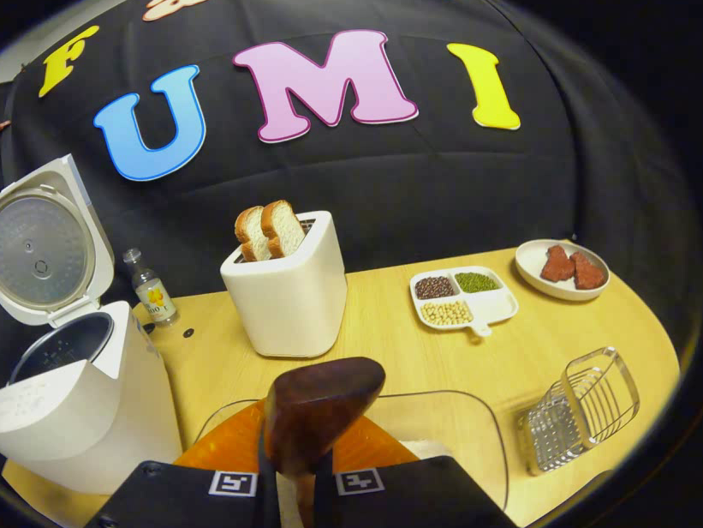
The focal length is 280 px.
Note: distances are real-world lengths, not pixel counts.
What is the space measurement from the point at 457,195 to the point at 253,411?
647 millimetres

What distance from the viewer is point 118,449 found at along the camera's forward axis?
0.334ft

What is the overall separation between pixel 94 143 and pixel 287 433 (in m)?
0.856

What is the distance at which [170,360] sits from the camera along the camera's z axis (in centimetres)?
36.5

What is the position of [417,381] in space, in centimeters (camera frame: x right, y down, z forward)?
(8.3, 14.9, 28.6)

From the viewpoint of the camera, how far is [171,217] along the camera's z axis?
56.6 centimetres

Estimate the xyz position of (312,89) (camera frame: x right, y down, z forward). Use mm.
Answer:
(-58, -430, 480)

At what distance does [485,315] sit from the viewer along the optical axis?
1.163 ft

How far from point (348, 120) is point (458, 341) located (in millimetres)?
519

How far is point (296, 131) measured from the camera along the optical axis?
0.524 metres

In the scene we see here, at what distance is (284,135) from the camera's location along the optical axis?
1.722ft

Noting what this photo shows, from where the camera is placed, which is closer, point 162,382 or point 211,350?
point 162,382

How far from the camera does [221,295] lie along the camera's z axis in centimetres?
56.0

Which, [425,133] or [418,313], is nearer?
[418,313]

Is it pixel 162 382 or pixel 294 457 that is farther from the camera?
pixel 162 382

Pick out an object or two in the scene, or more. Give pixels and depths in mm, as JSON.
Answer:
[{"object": "wooden spoon", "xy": [316, 414], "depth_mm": 62}]

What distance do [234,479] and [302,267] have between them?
259 millimetres

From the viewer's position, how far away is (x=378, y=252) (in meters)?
0.657
